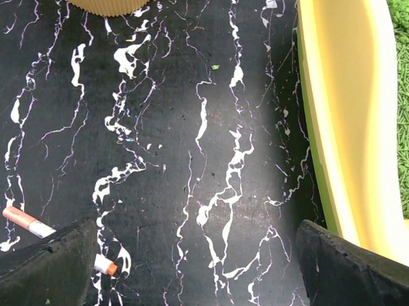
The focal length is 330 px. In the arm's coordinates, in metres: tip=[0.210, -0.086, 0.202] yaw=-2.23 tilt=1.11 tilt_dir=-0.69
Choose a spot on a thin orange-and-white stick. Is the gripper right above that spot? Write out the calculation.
Thin orange-and-white stick: pixel (30, 223)
Spot straight below the gripper: (184, 248)
Offset right in the image ≈ -0.150 m
Offset up in the image ≈ 0.022 m
Image right, in the arm's axes = (cos(yaw), sin(yaw)) = (cos(-2.23), sin(-2.23)) = (-0.612, -0.790)
Image up, in the arm's axes = (-sin(yaw), cos(yaw)) = (0.790, -0.612)
Move = offset right * image right + offset up * image up = -0.150 * (-0.612, -0.790) + 0.022 * (0.790, -0.612) = (0.109, 0.105) m
Target = tip + move = (0.210, -0.086) + (0.109, 0.105) = (0.319, 0.019) m
Length of the move = sqrt(0.109^2 + 0.105^2) = 0.151 m
Lined up (within 0.02 m)? 0.151 >= 0.02, so no
